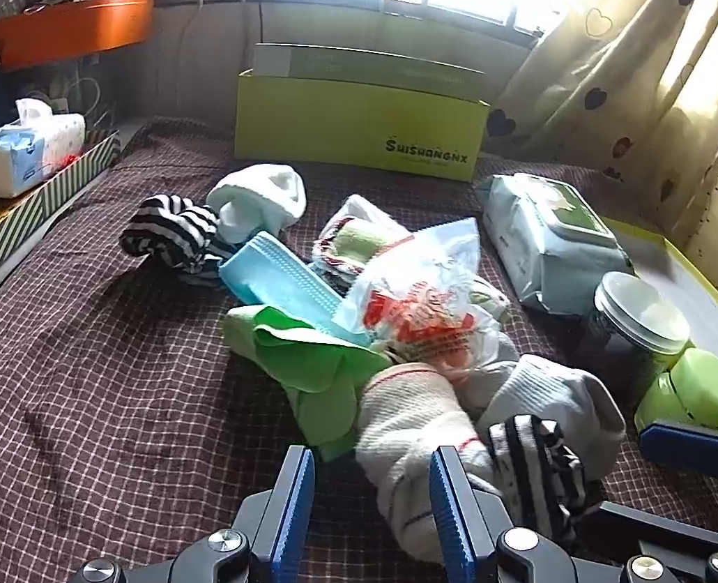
Prompt: Where along the depth axis is the lidded jar at x=642, y=315, counting from the camera?
1) 7.8 cm
2) 21.6 cm
3) 13.0 cm
4) 4.7 cm
Response: 2

Prompt: I need to know: is the lime-green box at x=359, y=123 over 20 cm from the camera?
1) Yes
2) No
Response: 1

Prompt: Determine whether the grey sock at x=558, y=402 or the blue mask at x=279, y=277 is closer to the camera.
1) the blue mask
2) the grey sock
Response: 2

Prompt: Give the depth of the spot at pixel x=113, y=209 relative to the camera.
1) 21.7 cm
2) 9.5 cm
3) 14.4 cm
4) 32.8 cm
Response: 4

Prompt: The green container at x=698, y=392 nearer to the lens than the black-and-white striped sock at x=537, y=475?
1) Yes
2) No
Response: 2

